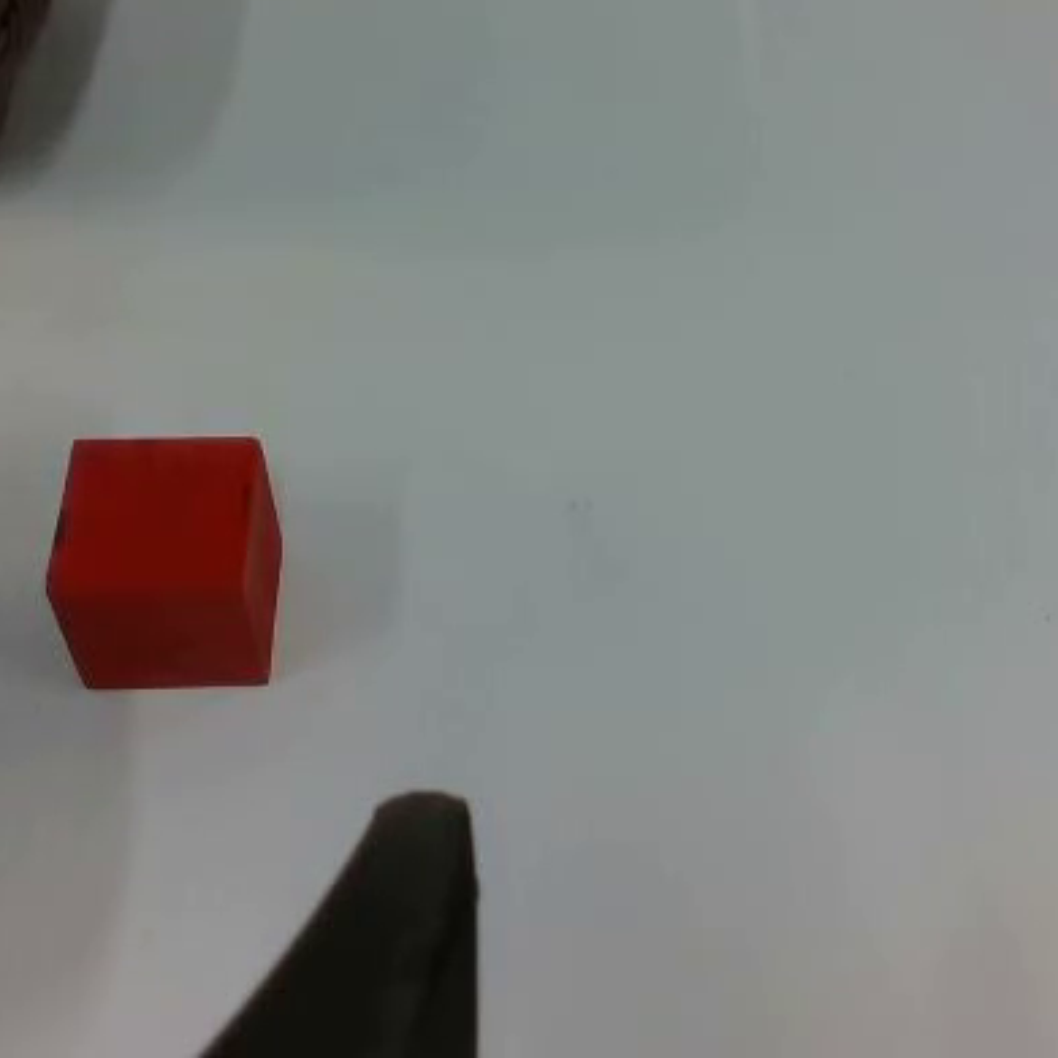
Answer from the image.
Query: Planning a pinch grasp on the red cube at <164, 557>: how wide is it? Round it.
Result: ~0.06 m
